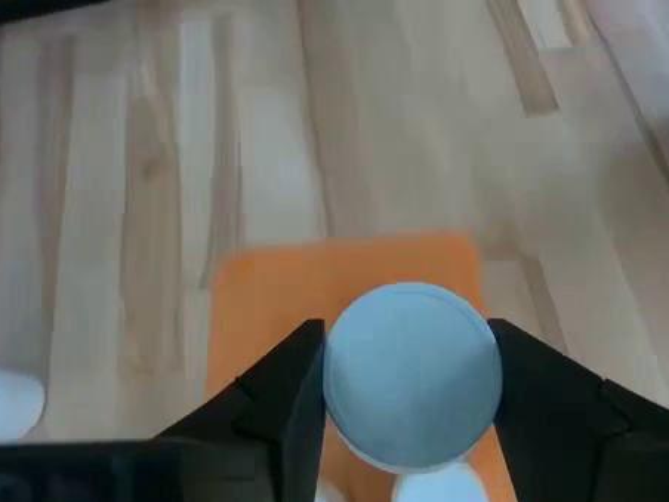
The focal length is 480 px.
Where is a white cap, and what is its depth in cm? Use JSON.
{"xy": [410, 354], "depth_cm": 9.3}
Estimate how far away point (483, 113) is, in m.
0.33
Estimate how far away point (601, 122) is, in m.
0.32
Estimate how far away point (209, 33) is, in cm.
38.1
